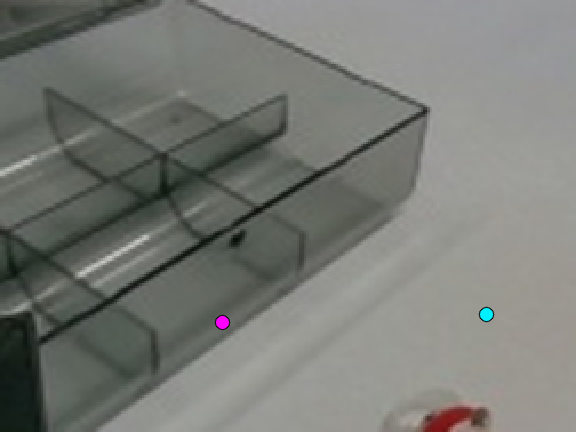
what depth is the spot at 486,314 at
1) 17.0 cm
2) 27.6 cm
2
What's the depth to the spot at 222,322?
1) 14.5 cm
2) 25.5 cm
2
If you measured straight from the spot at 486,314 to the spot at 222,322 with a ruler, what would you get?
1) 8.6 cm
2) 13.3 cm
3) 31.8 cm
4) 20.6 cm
1
